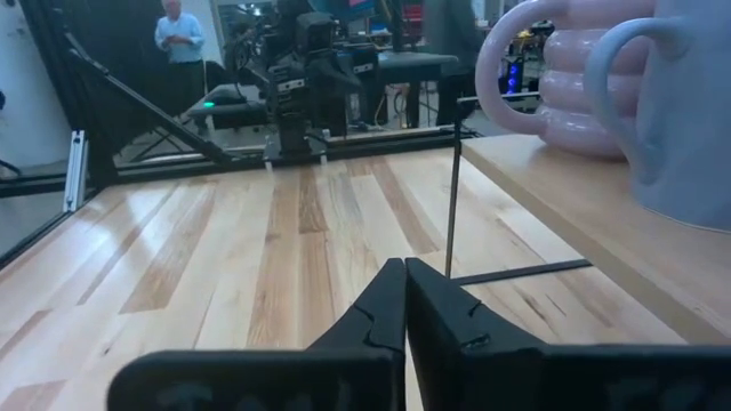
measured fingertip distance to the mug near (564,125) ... 19.3 centimeters
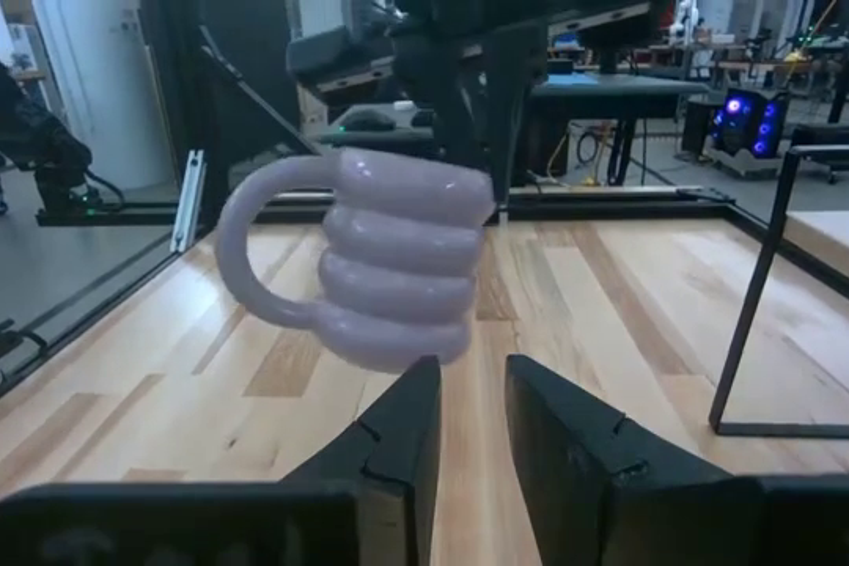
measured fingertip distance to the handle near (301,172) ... 14.6 centimeters
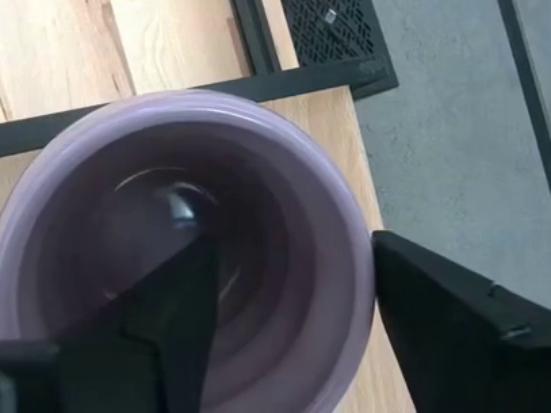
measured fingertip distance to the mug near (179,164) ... 4.3 centimeters
